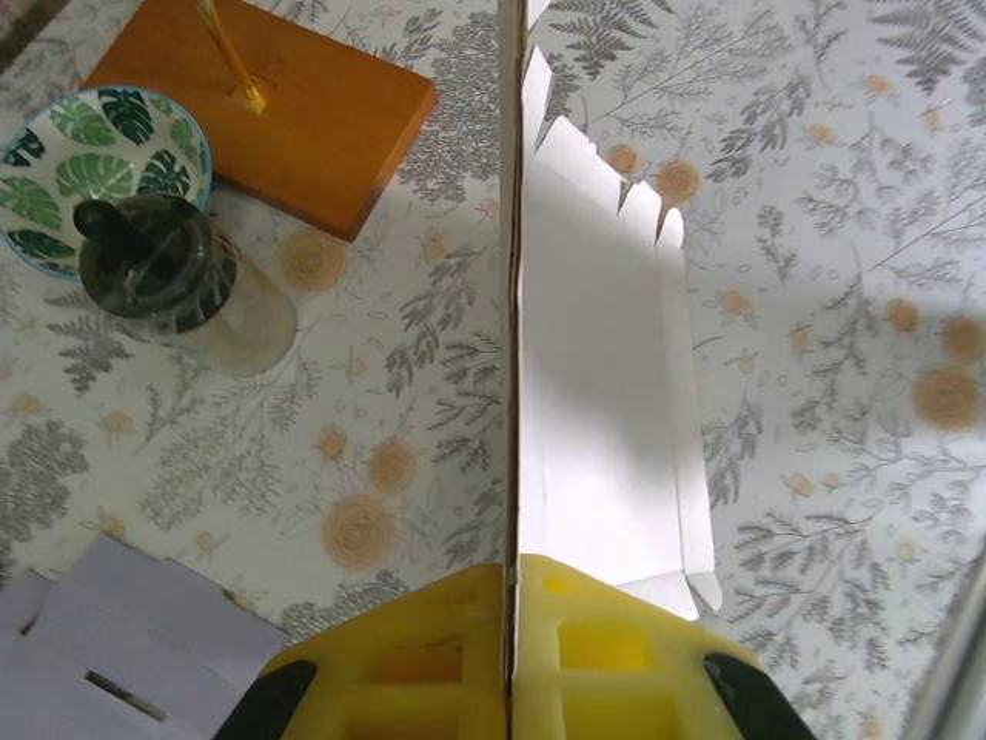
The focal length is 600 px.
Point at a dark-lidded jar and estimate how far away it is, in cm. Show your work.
Location: (162, 270)
Opposite edges: (146, 337), (214, 227)
Span in the image = √((214 - 146)² + (337 - 227)²) = 129 px
Physical span ≈ 6.1 cm
Distance = focal length × physical span / span in the image = 600 × 6.1 / 129 = 28.4 cm
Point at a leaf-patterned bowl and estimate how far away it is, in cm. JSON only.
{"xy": [70, 171], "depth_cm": 36.6}
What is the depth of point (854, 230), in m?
0.386
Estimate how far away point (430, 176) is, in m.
0.397
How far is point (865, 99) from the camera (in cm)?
40.8
